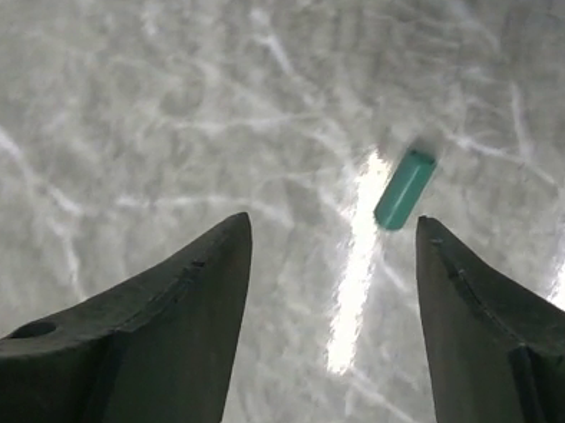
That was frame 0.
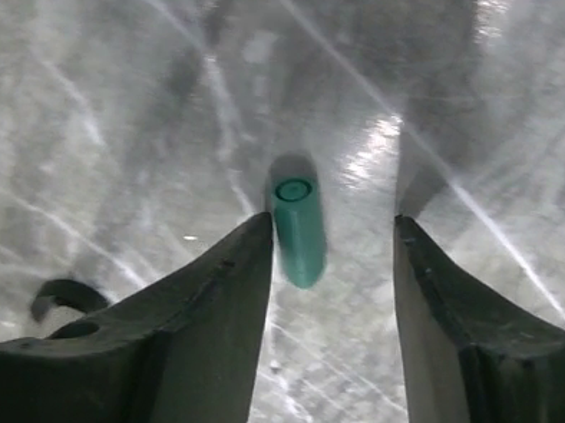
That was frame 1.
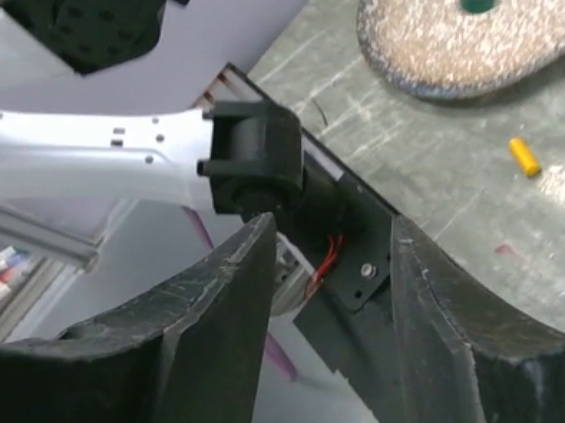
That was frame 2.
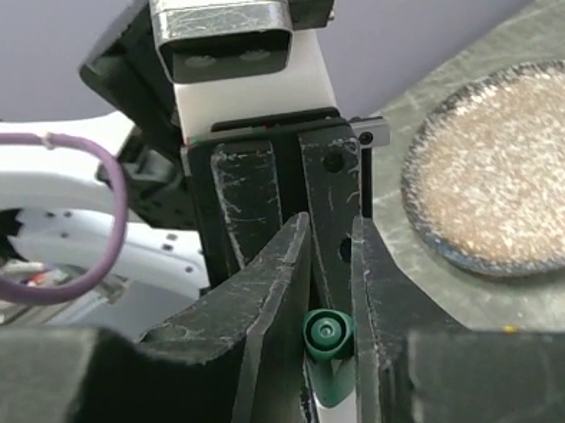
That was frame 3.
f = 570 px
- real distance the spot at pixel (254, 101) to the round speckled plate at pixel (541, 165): 435 mm
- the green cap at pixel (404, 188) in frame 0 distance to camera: 207 mm
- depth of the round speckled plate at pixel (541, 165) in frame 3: 547 mm
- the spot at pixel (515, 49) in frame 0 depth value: 179 mm
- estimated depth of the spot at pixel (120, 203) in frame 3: 363 mm
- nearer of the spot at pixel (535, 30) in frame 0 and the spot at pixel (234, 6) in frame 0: The spot at pixel (535, 30) in frame 0
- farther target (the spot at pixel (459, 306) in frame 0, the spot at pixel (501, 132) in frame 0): The spot at pixel (501, 132) in frame 0
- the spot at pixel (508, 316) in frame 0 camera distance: 81 mm
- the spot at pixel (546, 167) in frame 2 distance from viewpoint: 406 mm
